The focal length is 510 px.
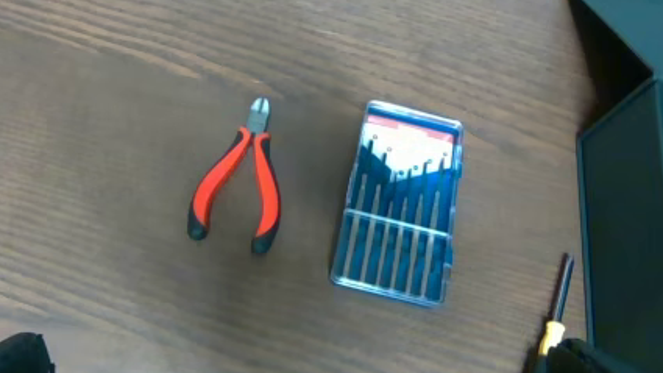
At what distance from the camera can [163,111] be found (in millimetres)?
344

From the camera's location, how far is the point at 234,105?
0.35 metres

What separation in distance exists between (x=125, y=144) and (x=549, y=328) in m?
0.30

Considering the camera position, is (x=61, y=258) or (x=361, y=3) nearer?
(x=61, y=258)

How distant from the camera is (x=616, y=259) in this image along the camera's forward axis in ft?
1.07

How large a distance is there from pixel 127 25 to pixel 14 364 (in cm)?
33.9

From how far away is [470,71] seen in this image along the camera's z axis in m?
0.40

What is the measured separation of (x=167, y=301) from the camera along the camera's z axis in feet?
0.97

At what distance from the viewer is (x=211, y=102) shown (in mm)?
353

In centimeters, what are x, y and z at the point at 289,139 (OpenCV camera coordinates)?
(-3.0, -3.2, 35.1)

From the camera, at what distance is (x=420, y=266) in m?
0.32

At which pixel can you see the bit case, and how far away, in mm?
[400,203], 335 mm

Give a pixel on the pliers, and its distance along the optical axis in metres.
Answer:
[267,191], 0.325 metres

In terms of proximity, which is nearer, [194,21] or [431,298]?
[431,298]

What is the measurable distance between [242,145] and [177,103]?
6.0 cm

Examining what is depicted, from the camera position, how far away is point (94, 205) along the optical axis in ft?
1.02

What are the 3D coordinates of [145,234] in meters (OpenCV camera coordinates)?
(-0.116, 0.030, 0.309)

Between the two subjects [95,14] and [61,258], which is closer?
[61,258]

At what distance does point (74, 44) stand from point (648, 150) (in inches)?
15.32
